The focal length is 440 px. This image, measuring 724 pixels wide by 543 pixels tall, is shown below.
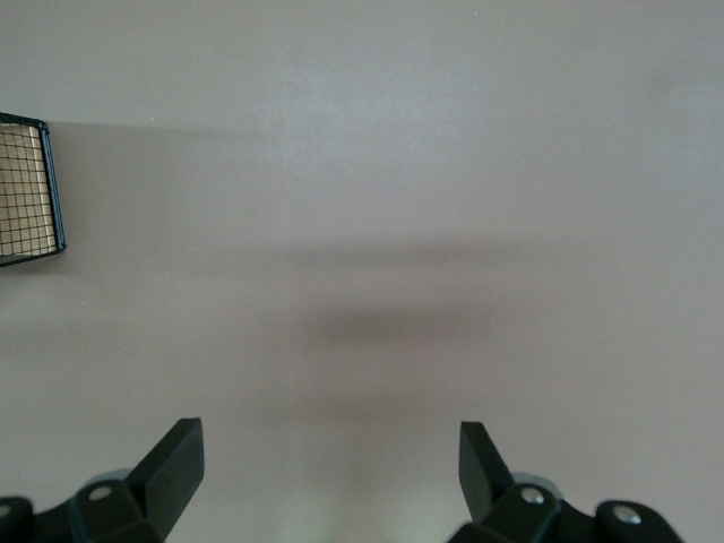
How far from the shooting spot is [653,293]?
0.546m

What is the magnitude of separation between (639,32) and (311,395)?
1.906ft

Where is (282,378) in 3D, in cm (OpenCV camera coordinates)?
(-10.9, 13.9, 57.8)

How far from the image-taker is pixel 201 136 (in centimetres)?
51.4

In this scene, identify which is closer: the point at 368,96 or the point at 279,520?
the point at 368,96

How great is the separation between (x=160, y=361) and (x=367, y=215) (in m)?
0.334

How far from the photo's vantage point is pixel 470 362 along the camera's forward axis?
1.869ft

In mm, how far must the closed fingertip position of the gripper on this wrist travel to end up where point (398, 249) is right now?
389

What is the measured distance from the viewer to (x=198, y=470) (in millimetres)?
147

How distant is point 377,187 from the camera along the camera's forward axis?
0.523 metres

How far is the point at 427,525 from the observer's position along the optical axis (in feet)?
2.049

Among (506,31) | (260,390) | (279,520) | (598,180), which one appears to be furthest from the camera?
(279,520)

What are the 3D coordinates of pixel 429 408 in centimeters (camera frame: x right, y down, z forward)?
(8.6, 18.1, 58.5)

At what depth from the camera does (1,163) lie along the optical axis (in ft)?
1.531

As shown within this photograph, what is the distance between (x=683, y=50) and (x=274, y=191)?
49.1 cm

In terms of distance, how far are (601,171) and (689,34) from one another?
16.8 cm

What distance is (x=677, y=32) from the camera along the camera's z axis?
482 millimetres

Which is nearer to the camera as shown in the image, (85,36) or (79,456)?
(85,36)

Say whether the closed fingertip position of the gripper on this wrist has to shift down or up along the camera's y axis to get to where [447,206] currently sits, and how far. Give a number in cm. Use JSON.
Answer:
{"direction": "up", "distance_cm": 14.0}

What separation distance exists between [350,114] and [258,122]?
4.23 inches

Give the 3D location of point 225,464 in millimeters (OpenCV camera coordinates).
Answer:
(-194, 267, 607)

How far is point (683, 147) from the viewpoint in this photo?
508mm

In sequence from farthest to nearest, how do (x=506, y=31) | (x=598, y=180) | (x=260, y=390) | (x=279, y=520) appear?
(x=279, y=520) > (x=260, y=390) > (x=598, y=180) > (x=506, y=31)

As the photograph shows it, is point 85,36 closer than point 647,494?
Yes

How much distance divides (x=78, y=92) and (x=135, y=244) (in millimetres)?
186

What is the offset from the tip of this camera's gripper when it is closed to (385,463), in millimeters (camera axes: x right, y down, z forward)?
(39, 203, 440)

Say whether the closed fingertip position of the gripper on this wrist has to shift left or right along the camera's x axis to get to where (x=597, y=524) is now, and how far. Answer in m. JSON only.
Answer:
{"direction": "right", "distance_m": 0.063}
